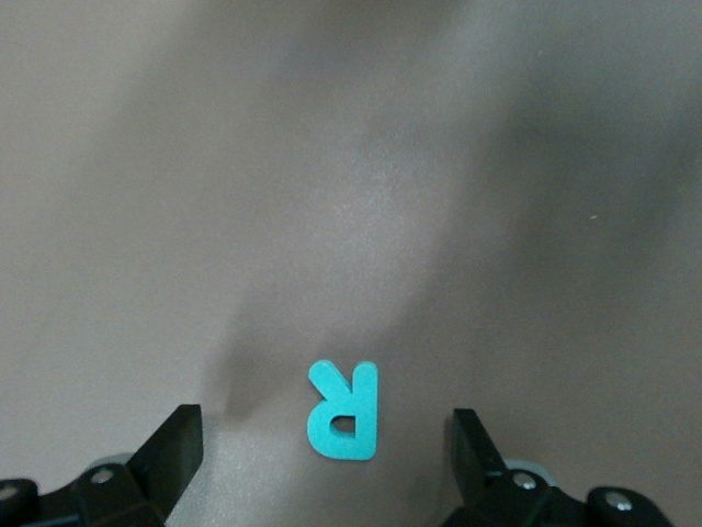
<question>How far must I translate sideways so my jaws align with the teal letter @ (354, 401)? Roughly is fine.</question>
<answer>1 cm right.</answer>
